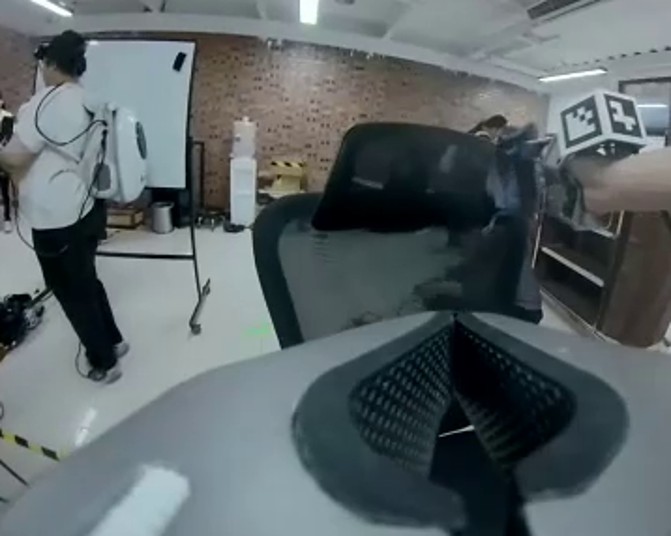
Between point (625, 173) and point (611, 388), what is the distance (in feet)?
1.05

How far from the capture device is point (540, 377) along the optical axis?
0.07 meters

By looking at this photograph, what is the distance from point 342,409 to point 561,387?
2.15 inches

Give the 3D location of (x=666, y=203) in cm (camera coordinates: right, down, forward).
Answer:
(36.1, -4.0, 17.5)

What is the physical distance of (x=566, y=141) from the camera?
24.4cm

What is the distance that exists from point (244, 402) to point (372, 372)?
0.03 meters

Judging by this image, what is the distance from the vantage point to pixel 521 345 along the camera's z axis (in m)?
0.08

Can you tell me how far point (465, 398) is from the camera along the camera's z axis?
0.352ft

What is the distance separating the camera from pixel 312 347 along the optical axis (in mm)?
98

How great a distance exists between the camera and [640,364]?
0.05 metres

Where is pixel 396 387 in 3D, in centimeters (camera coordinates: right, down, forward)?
(1.7, 3.7, 8.8)

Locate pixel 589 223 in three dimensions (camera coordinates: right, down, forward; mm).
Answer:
(323, -35, 271)

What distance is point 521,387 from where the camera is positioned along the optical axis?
0.243 feet

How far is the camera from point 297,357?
0.09 m

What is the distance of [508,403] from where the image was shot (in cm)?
8.1
